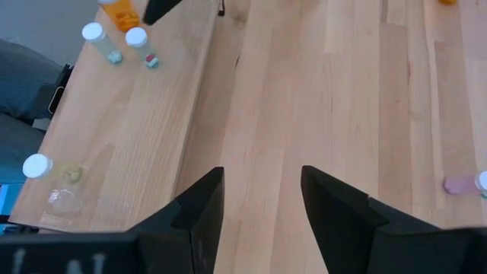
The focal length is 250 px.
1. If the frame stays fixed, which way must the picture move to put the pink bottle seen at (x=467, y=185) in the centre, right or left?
left
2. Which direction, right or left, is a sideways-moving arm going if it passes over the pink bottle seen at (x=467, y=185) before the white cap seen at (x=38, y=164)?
left
